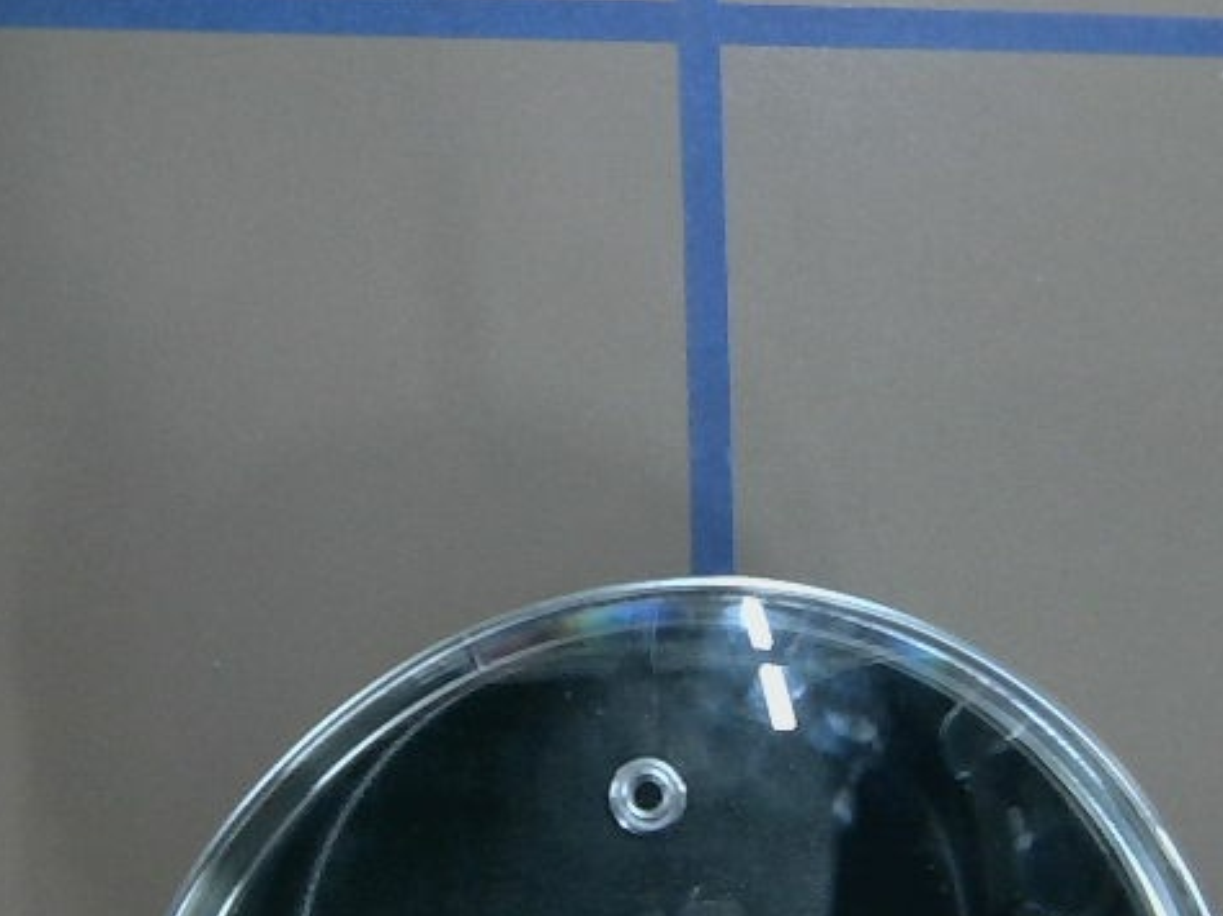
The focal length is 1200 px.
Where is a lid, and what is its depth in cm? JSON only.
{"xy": [641, 842], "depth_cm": 22.2}
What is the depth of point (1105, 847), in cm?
20.9
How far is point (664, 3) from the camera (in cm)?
27.8
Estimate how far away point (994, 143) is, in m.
0.285
